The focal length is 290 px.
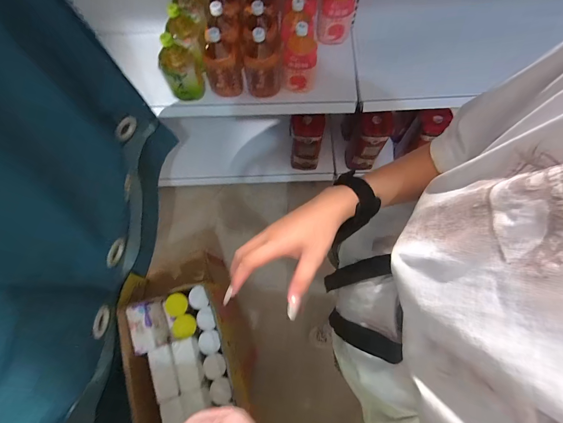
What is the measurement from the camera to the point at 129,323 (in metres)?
0.797

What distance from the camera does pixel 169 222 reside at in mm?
1439

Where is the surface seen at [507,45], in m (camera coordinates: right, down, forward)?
(0.850, -0.624, 1.089)

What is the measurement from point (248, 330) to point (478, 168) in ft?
3.623

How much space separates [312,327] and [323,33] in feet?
3.530

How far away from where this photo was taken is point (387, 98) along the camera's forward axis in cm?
88.8

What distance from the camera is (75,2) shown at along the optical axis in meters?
0.887

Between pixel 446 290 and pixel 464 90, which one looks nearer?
pixel 446 290

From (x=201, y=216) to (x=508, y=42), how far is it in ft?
4.867

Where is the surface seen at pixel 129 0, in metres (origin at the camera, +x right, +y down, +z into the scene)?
(-0.478, -0.664, 0.913)

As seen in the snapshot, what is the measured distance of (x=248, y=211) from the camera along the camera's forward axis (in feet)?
5.155

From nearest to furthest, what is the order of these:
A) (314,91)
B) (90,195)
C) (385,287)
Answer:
(385,287)
(90,195)
(314,91)

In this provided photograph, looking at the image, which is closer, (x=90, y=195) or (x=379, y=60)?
(x=90, y=195)

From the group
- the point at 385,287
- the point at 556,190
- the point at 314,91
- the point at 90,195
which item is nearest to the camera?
the point at 556,190

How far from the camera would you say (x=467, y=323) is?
0.705 ft

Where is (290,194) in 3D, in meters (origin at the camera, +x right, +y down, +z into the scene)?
(0.048, -0.092, 1.570)

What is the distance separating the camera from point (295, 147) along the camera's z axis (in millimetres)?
1139

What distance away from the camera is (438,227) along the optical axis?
26.3 cm

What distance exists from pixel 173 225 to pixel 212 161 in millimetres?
385

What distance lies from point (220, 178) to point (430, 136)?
2.796ft

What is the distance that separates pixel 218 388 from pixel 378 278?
64.2 cm

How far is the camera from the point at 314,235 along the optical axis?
319 mm

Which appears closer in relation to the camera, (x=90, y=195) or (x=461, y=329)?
(x=461, y=329)
